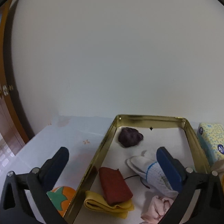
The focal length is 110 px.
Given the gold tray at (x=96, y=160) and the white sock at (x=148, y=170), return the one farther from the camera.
gold tray
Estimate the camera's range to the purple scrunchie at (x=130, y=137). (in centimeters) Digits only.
21.7
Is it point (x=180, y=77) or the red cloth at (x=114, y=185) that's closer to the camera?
red cloth at (x=114, y=185)
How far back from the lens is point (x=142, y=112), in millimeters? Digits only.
339
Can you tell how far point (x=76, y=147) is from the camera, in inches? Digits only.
10.0
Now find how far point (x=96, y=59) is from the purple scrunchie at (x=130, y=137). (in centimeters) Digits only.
24.7
